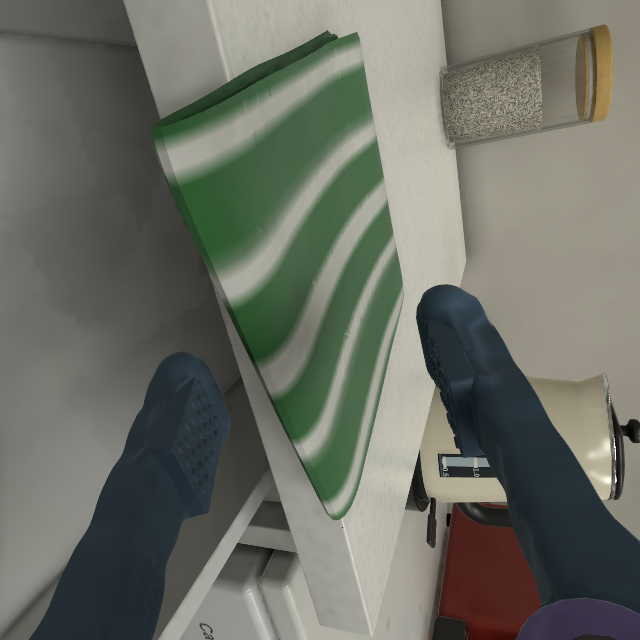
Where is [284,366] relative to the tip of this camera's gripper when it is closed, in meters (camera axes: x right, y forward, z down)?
(-0.010, 0.008, 0.001)

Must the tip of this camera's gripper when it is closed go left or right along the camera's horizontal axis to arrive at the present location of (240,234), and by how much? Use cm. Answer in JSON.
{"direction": "left", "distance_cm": 2.0}

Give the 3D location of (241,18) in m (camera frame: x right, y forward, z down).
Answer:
(-0.025, 0.149, -0.097)

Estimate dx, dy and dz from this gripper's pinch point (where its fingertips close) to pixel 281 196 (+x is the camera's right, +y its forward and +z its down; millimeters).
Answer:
(-12, 14, -53)

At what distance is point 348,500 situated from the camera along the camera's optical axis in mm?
183

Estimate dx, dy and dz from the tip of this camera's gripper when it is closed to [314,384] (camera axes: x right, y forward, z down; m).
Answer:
(-0.001, 0.025, 0.009)

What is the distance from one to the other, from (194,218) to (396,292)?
0.180m

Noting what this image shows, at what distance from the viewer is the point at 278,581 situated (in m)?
0.284

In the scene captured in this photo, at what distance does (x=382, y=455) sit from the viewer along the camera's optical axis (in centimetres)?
26.8

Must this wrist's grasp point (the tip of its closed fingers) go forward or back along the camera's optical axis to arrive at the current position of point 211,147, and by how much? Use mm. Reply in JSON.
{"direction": "back", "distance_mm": 23}

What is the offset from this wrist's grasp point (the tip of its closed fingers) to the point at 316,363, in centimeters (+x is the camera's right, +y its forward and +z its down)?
(-0.1, 2.8, 0.2)

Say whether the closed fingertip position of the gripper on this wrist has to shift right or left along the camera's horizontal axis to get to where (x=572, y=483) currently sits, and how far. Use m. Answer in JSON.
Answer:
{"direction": "right", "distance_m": 0.038}

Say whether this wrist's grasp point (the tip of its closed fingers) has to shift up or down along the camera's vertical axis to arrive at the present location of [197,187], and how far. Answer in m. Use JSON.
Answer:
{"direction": "up", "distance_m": 0.045}

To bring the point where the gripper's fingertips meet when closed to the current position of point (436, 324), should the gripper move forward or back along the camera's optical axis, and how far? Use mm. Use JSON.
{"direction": "back", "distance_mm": 19}

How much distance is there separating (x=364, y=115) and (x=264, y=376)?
148 millimetres

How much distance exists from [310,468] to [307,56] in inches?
5.87

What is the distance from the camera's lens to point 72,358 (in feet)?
0.810

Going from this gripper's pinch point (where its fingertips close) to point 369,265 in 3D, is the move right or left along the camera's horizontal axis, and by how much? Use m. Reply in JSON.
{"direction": "right", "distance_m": 0.026}

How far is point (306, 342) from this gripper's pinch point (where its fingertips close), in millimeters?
22

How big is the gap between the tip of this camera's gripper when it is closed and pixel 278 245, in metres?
0.039
